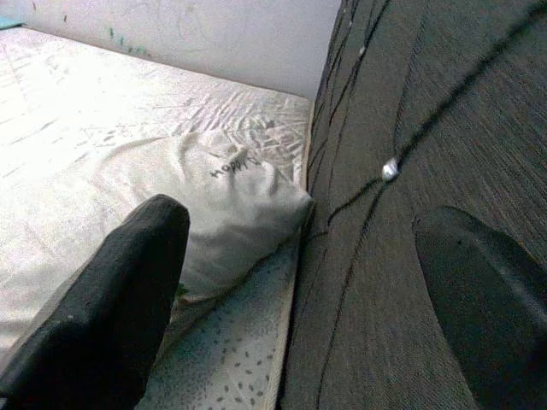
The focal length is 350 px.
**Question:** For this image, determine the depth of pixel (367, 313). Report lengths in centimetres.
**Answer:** 20.9 centimetres

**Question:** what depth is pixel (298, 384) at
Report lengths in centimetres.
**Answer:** 35.8 centimetres

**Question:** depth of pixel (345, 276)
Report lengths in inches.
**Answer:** 10.8 inches

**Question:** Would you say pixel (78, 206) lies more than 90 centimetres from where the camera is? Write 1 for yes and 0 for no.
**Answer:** 0

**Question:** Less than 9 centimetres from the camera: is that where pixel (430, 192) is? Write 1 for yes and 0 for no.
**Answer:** 0

